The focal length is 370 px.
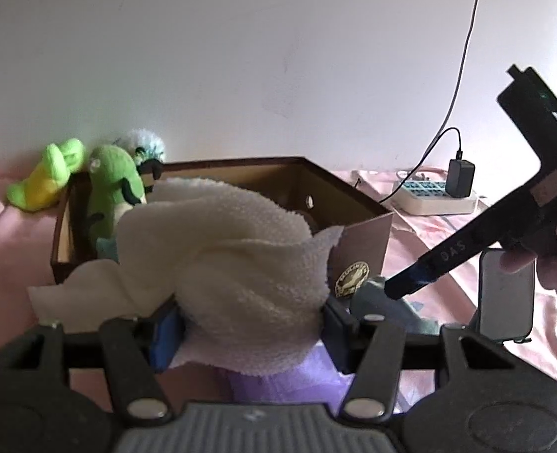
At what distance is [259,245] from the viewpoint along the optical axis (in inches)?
4.56

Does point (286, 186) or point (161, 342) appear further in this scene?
point (286, 186)

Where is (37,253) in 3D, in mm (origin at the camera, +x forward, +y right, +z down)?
(435, -333, 41)

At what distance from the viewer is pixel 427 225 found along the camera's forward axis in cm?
60.0

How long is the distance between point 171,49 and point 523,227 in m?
0.654

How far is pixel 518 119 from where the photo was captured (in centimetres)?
17.0

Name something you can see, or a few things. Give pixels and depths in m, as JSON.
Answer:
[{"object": "bulky white towel", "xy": [236, 258], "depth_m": 0.117}, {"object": "brown box", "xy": [365, 238], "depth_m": 0.350}]

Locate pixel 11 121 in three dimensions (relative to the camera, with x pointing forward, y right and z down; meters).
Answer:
(0.601, -0.553, -0.214)

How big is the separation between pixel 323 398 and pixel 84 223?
12.23 inches

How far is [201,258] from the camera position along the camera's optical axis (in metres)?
0.121

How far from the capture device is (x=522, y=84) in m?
0.162

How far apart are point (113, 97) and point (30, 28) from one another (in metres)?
0.239

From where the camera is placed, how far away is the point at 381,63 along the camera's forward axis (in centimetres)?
72.5

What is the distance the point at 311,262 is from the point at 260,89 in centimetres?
64.7

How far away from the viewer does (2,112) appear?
1.923ft

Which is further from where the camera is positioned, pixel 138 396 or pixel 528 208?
pixel 528 208

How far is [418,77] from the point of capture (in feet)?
2.473

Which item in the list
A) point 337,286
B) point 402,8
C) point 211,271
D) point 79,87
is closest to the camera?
point 211,271
